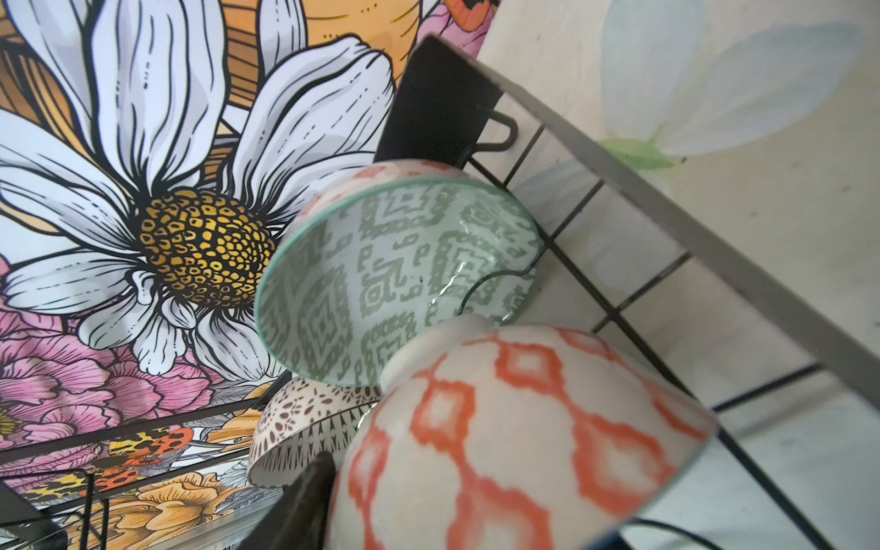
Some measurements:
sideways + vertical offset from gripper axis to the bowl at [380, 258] 26 mm left / 26 mm up.
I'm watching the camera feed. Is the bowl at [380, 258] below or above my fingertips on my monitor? Above.
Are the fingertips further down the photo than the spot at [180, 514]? No.
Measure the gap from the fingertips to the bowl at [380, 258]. About 105 mm.
